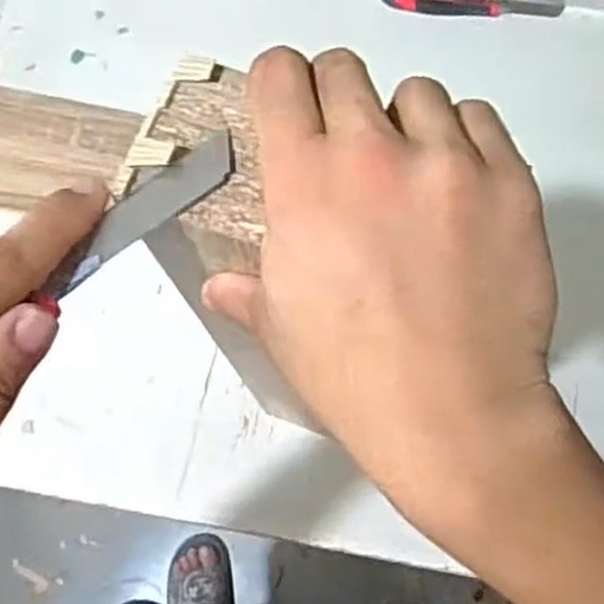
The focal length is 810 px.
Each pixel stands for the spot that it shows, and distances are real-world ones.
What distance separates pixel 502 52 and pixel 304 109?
75.2 cm

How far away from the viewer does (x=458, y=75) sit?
95.0 centimetres

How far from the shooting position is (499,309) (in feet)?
0.79

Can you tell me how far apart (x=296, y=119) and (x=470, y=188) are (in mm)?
60

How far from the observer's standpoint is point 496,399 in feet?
0.78

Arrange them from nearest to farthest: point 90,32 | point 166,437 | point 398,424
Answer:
point 398,424 → point 166,437 → point 90,32

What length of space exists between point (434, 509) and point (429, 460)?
1.7 cm

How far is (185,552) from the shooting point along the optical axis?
159.2cm

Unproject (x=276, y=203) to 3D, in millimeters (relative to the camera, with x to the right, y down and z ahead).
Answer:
(-8, -31, 258)

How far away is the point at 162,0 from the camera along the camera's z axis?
0.97 m

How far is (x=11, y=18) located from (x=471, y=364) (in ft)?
2.97

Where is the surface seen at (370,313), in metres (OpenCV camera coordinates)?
(0.021, 0.004, 0.242)

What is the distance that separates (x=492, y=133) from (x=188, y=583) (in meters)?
1.45

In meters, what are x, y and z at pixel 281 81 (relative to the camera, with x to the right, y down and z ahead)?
(-0.006, -0.072, 0.267)

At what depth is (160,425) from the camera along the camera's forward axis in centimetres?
87.1

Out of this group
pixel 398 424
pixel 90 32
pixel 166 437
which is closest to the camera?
pixel 398 424

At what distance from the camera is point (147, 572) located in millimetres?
1600

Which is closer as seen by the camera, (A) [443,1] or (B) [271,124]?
(B) [271,124]

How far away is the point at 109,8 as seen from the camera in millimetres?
967

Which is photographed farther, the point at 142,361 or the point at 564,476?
the point at 142,361

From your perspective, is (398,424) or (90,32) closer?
(398,424)

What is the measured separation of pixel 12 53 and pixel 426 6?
0.48 metres

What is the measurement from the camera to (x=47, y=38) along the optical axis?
3.165 feet
